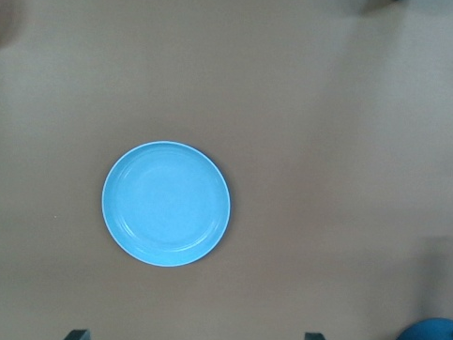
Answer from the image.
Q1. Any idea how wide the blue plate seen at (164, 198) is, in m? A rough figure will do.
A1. approx. 0.20 m

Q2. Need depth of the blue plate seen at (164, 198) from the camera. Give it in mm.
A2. approx. 584 mm

